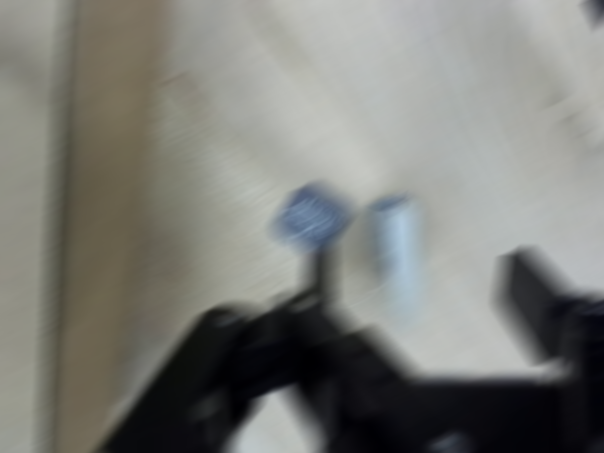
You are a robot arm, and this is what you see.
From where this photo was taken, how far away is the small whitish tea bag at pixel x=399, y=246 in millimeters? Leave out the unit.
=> 208
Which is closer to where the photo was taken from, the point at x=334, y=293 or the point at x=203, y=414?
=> point at x=203, y=414
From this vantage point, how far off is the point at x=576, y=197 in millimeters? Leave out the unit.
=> 207
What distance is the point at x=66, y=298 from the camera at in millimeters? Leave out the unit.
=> 135
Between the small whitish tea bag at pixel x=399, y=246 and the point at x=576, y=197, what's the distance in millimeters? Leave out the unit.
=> 87
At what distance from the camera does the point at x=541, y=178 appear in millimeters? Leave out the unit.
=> 204
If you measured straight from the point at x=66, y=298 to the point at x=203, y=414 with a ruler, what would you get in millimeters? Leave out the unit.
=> 69
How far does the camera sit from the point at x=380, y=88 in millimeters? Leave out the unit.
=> 190
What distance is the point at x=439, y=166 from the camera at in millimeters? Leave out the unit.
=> 202
